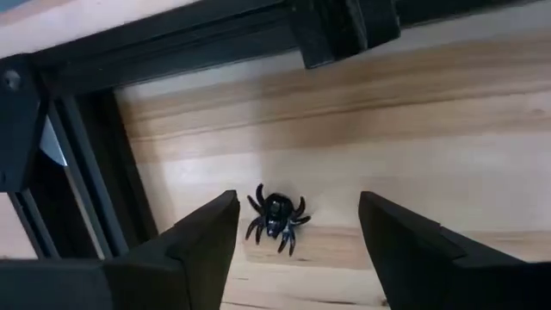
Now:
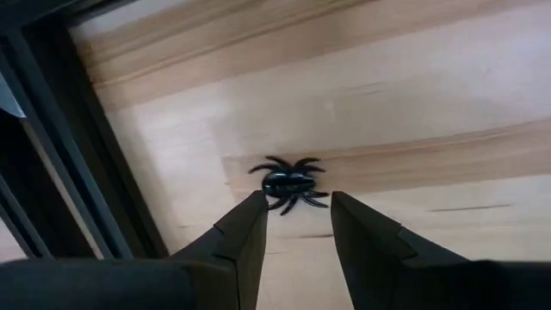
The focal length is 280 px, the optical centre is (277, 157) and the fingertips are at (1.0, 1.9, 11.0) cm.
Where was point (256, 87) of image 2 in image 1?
[279, 163]
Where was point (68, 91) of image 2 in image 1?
[106, 145]
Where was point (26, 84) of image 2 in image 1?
[71, 138]
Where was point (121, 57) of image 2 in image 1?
[157, 119]
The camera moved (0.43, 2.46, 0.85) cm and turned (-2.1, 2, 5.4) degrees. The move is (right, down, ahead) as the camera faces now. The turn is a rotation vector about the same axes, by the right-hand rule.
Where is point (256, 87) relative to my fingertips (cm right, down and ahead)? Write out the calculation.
Match in image 1: (279, 163)
Lens distortion: small
Without the rotation = (279, 163) rotated by (2.1, -2, -5.4) degrees = (269, 153)
Shift in y = 153 - 87 = 66 px
Pixels from centre = 153 - 157 = -4 px
Depth = (focal length * move down - pixels from centre * move ahead) / shift = (280 * 2.46 - (-4) * 0.85) / 66 = (688.8 - (-3.4)) / 66 = 692.2 / 66 = 10.5 cm
Right of the camera = (x - centre x) * depth / focal length = (256 - 277) * 10.5 / 280 = -0.8 cm
Down from the camera = (y - centre y) * depth / focal length = (87 - 157) * 10.5 / 280 = -2.6 cm
From the fingertips = (right, down, depth) - fingertips = (-0.8, -2.6, 10.5) - (1.0, 1.9, 11.0) = (-1.8, -4.5, -0.5) cm
Is that point where the fingertips would close? no
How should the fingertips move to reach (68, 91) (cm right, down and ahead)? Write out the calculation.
Match in image 1: (106, 145)
Lens distortion: small
Without the rotation = (106, 145) rotated by (2.1, -2, -5.4) degrees = (91, 151)
Shift in y = 151 - 91 = 60 px
Pixels from centre = 151 - 157 = -6 px
Depth = (focal length * move down - pixels from centre * move ahead) / shift = (280 * 2.46 - (-6) * 0.85) / 60 = (688.8 - (-5.1)) / 60 = 693.9 / 60 = 11.6 cm
Right of the camera: about -8.8 cm
Down from the camera: about -2.8 cm
From the fingertips = (right, down, depth) - fingertips = (-8.8, -2.8, 11.6) - (1.0, 1.9, 11.0) = (-9.8, -4.7, 0.6) cm
Is that point where the fingertips would close? no
